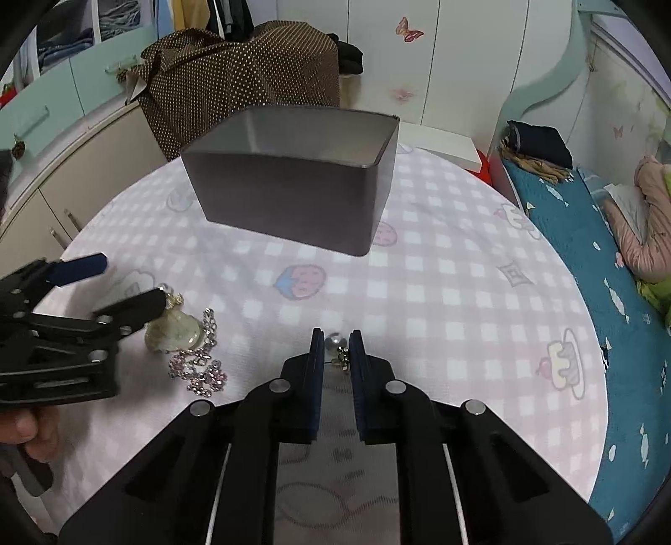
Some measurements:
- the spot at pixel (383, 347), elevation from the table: 0 centimetres
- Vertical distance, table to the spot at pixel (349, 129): 5 centimetres
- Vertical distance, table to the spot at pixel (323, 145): 3 centimetres
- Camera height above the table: 13 centimetres
